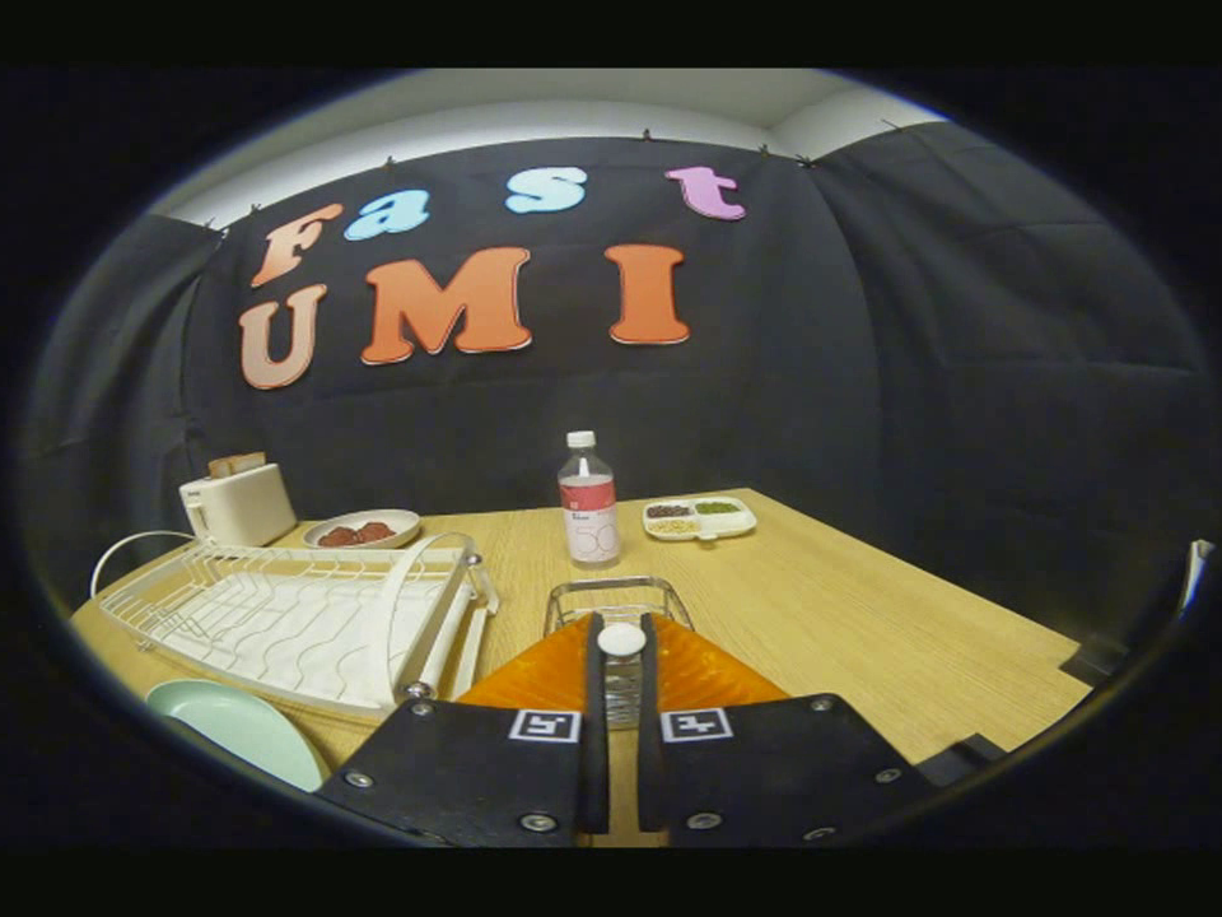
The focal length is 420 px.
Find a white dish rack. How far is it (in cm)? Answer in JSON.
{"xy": [292, 618], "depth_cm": 30.7}
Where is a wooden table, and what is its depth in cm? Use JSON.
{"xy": [866, 623], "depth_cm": 26.2}
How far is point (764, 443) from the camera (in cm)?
77.2
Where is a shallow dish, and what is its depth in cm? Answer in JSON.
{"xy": [362, 527], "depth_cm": 60.7}
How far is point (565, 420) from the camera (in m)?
0.74
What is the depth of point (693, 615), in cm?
32.7
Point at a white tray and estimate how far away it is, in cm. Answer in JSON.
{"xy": [700, 516], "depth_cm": 57.3}
